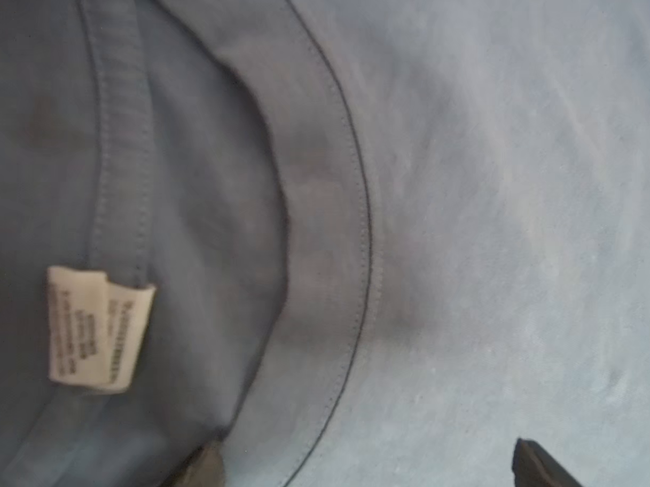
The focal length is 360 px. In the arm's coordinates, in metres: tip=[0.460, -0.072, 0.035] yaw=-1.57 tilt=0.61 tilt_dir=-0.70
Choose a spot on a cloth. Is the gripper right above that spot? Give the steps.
Cloth: at (576, 162)
Where the gripper would land: (338, 432)
Gap right in the image ≈ 0.099 m
Gap up in the image ≈ 0.087 m
Image right, in the arm's axes = (cos(yaw), sin(yaw)) = (cos(-1.57), sin(-1.57)) = (0.001, -1.000)
Image up, in the arm's axes = (-sin(yaw), cos(yaw)) = (1.000, 0.001)
Move = gap right × image right + gap up × image up = 0.099 × (0.001, -1.000) + 0.087 × (1.000, 0.001) = (0.087, -0.099) m
Goal = tip + move = (0.460, -0.072) + (0.087, -0.099) = (0.547, -0.171) m
Length of the move = √(0.087² + (-0.099)²) = 0.132 m
Lined up (within 0.02 m)? 0.132 ≥ 0.02, so no
